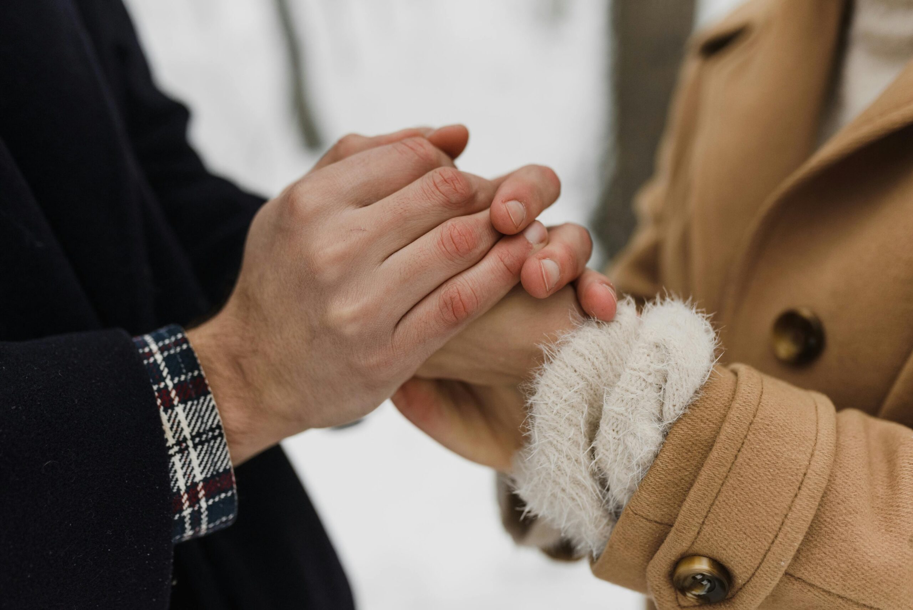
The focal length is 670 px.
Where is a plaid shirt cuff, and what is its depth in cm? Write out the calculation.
Pixel: (190, 435)
Opposite edges: (164, 327), (212, 532)
Size in pixels = √((212 − 164)² + (532 − 327)²) = 211 px
Physical size ≈ 9.0 cm
Distance = focal length × physical size / size in pixels = 670 × 9.0 / 211 = 28.6 cm
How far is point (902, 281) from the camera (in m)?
0.291
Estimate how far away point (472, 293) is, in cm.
30.3
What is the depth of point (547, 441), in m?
0.293
